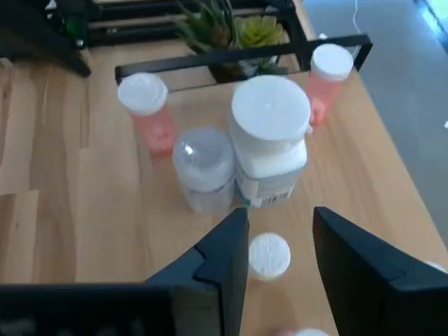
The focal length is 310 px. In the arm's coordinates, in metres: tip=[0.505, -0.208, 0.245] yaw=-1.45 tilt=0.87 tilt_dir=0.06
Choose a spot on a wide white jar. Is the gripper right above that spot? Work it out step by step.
Wide white jar: at (269, 138)
Going straight down, the gripper lands at: (275, 238)
Error right in the image ≈ -0.004 m
Error up in the image ≈ 0.043 m
Image right, in the arm's axes = (cos(yaw), sin(yaw)) = (cos(-1.45), sin(-1.45)) = (0.121, -0.993)
Image up, in the arm's axes = (-sin(yaw), cos(yaw)) = (0.993, 0.121)
Move = error right × image right + error up × image up = -0.004 × (0.121, -0.993) + 0.043 × (0.993, 0.121) = (0.042, 0.009) m
Goal = tip + move = (0.505, -0.208) + (0.042, 0.009) = (0.547, -0.199) m
Length of the move = √(0.042² + 0.009²) = 0.043 m
Lined up (within 0.02 m)? 0.043 ≥ 0.02, so no
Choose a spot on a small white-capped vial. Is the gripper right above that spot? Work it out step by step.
Small white-capped vial: at (268, 256)
Going straight down, the gripper lands at: (275, 238)
Error right in the image ≈ -0.003 m
Error up in the image ≈ -0.007 m
Image right, in the arm's axes = (cos(yaw), sin(yaw)) = (cos(-1.45), sin(-1.45)) = (0.121, -0.993)
Image up, in the arm's axes = (-sin(yaw), cos(yaw)) = (0.993, 0.121)
Move = error right × image right + error up × image up = -0.003 × (0.121, -0.993) + (-0.007) × (0.993, 0.121) = (-0.007, 0.002) m
Goal = tip + move = (0.505, -0.208) + (-0.007, 0.002) = (0.498, -0.206) m
Length of the move = √((-0.007)² + 0.002²) = 0.007 m
Lined up (within 0.02 m)? 0.007 < 0.02, so yes
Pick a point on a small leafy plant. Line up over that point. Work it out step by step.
Small leafy plant: at (224, 30)
Going straight down, the gripper lands at: (275, 238)
Error right in the image ≈ -0.039 m
Error up in the image ≈ 0.273 m
Image right, in the arm's axes = (cos(yaw), sin(yaw)) = (cos(-1.45), sin(-1.45)) = (0.121, -0.993)
Image up, in the arm's axes = (-sin(yaw), cos(yaw)) = (0.993, 0.121)
Move = error right × image right + error up × image up = -0.039 × (0.121, -0.993) + 0.273 × (0.993, 0.121) = (0.266, 0.072) m
Goal = tip + move = (0.505, -0.208) + (0.266, 0.072) = (0.771, -0.136) m
Length of the move = √(0.266² + 0.072²) = 0.276 m
Lined up before the move (within 0.02 m)? 0.276 ≥ 0.02, so no
